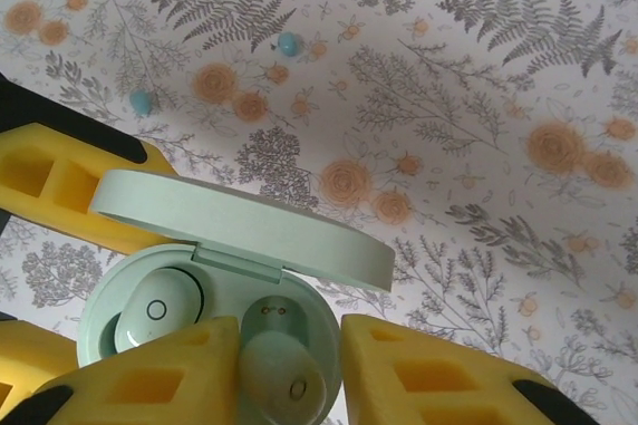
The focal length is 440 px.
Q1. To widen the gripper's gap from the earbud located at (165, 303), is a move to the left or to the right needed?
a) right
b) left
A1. a) right

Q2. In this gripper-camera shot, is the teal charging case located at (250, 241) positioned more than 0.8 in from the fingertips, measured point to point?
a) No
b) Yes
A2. b) Yes

